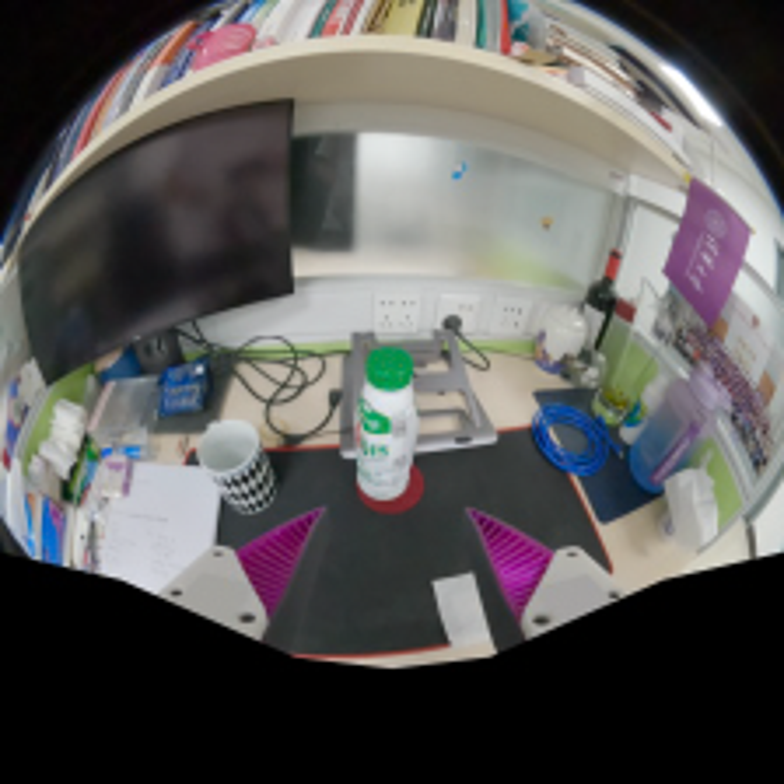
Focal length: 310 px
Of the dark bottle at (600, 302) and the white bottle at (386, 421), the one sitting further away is the dark bottle.
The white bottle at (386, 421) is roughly 5 centimeters across.
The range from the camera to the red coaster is 36 centimeters.
